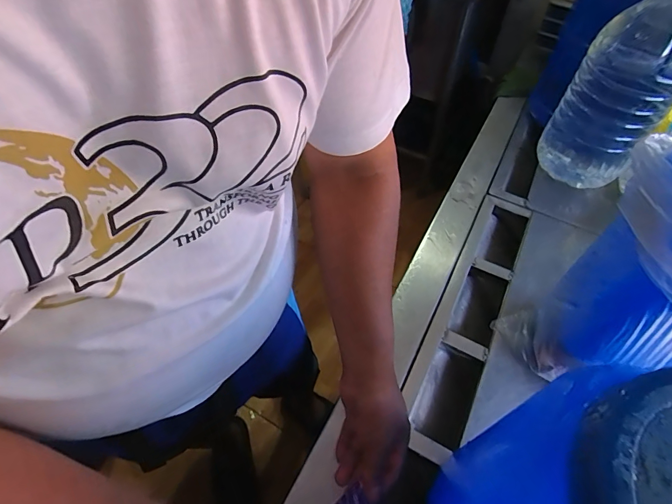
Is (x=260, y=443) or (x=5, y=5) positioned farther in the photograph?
(x=260, y=443)

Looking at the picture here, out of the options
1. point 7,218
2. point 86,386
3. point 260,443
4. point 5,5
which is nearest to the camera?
point 5,5

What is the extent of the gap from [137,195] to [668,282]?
0.438m

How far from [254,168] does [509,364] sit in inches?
22.41

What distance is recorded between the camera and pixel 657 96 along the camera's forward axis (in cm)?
69.4

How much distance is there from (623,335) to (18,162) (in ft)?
1.804

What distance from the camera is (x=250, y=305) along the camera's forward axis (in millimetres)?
320

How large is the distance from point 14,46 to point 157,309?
0.159 metres

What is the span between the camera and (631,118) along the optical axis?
2.336 ft

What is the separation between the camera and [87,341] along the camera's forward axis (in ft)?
0.815

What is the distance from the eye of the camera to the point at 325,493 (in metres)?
0.530

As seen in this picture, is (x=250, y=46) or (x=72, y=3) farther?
(x=250, y=46)

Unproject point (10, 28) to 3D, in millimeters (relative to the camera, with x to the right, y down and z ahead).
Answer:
(-119, -82, 141)

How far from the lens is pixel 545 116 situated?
37.60 inches

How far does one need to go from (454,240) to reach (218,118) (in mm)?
644

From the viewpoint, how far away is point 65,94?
0.167 meters

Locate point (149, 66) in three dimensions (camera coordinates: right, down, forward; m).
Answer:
(-0.084, -0.084, 0.170)

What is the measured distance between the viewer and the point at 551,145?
89.1 centimetres

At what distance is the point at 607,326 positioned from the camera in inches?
17.12

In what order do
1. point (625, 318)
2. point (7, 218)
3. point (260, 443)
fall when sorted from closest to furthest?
point (7, 218) < point (625, 318) < point (260, 443)

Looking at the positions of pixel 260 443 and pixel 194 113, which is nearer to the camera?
pixel 194 113

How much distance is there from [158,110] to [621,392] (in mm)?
275

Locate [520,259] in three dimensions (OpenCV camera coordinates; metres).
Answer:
(0.408, 0.017, 0.798)
